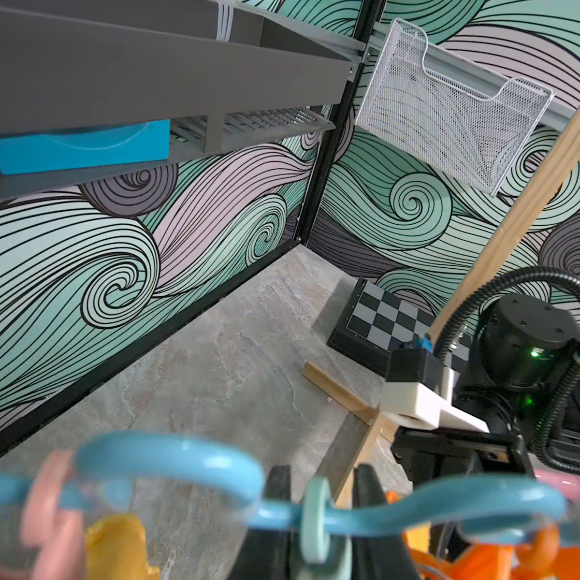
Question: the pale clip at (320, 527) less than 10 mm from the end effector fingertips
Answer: no

